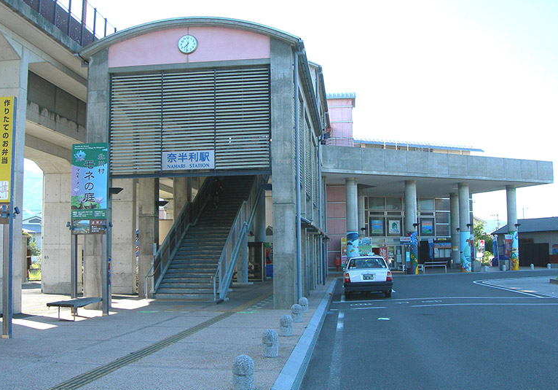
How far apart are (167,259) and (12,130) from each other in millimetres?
9869

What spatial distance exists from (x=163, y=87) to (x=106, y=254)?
17.4ft

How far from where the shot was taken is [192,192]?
3280 centimetres

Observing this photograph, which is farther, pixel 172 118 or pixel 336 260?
pixel 336 260

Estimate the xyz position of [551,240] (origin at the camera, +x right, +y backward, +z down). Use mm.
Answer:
(26513, -51051, 4458)

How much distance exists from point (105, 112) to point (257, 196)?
9997 millimetres

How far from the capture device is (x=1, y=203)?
998cm

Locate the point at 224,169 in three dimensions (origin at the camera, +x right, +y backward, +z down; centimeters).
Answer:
(-163, -1567, -76)

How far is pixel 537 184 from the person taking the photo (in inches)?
1715

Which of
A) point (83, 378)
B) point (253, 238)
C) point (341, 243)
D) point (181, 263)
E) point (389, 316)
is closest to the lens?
point (83, 378)

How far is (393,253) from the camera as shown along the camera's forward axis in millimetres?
48282

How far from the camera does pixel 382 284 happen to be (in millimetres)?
18515

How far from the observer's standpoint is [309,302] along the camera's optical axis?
17.4 meters

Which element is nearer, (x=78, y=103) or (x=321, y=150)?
(x=78, y=103)

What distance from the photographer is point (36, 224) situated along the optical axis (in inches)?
2059

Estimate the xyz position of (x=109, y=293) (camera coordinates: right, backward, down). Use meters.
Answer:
(-4.92, -15.37, 2.86)

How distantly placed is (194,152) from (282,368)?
31.3ft

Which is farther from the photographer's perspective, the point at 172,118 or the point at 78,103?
the point at 78,103

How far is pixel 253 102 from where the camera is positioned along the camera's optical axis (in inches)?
626

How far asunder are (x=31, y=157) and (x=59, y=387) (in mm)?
18181

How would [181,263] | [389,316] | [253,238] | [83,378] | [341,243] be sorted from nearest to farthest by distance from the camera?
[83,378] → [389,316] → [181,263] → [253,238] → [341,243]

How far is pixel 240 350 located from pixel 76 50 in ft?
37.8

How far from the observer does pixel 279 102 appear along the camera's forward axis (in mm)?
15598
